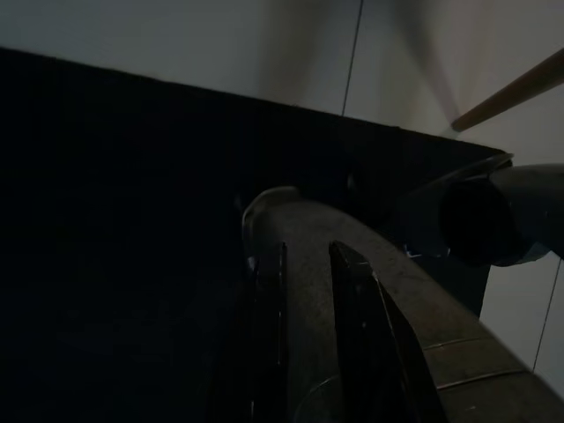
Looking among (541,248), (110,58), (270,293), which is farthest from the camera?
(110,58)

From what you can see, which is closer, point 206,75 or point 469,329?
point 469,329

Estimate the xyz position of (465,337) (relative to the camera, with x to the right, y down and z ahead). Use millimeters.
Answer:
(58, 40, 114)

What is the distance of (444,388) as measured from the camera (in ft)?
0.327

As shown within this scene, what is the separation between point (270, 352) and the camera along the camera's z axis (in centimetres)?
7.0

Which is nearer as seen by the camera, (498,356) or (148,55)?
(498,356)

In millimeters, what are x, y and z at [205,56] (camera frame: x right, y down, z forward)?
(-112, -219, 511)

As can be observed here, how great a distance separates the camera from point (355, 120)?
572 millimetres

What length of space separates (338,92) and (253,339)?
546mm

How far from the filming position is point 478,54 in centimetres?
61.8

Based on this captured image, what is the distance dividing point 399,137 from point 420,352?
22.32 inches

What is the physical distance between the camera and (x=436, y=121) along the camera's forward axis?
0.616 meters

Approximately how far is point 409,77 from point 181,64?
0.364 m

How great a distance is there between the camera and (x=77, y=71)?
0.477 metres

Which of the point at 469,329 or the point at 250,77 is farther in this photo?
the point at 250,77

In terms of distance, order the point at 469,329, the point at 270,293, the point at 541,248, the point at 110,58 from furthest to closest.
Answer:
the point at 110,58 > the point at 541,248 > the point at 469,329 > the point at 270,293

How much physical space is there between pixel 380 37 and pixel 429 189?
29.7 cm

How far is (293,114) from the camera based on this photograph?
54.8 cm

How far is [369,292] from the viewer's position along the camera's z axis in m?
0.084

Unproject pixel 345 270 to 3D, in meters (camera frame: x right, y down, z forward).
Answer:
(0.016, 0.015, 0.092)

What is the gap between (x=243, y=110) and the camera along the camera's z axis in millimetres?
531

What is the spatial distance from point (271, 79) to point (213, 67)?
0.282 ft

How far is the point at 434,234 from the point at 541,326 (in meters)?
0.538
